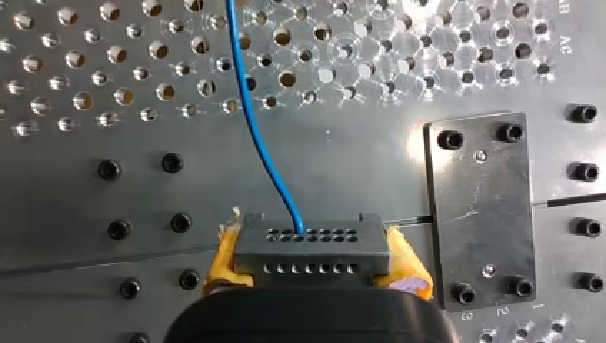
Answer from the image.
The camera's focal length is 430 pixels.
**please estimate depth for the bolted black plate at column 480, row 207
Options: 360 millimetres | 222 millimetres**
222 millimetres

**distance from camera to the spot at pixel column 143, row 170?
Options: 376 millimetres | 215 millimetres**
215 millimetres

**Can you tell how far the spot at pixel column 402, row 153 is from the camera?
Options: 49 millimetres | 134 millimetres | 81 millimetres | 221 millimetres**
221 millimetres

